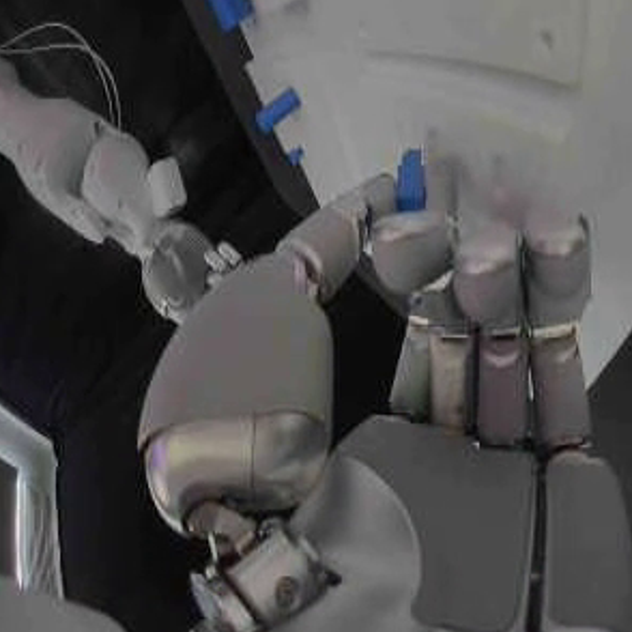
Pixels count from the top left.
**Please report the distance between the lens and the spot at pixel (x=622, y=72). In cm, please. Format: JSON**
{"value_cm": 4.0}

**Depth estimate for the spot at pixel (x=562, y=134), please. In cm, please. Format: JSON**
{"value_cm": 6.7}

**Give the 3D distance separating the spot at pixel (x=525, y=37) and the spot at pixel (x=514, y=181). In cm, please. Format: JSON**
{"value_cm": 5.1}

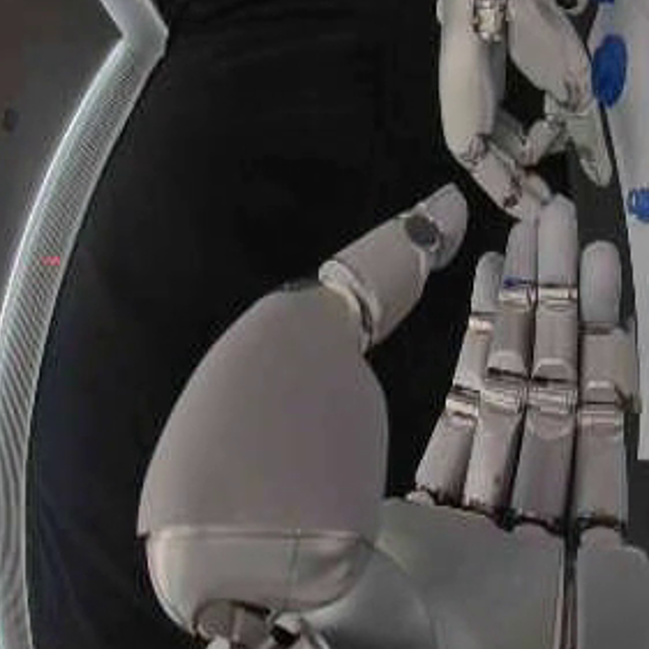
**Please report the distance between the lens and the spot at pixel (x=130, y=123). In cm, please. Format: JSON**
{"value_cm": 141.2}

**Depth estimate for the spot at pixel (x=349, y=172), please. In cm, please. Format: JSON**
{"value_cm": 85.7}

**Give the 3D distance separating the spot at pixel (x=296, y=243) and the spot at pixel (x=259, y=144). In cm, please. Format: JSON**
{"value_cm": 38.1}

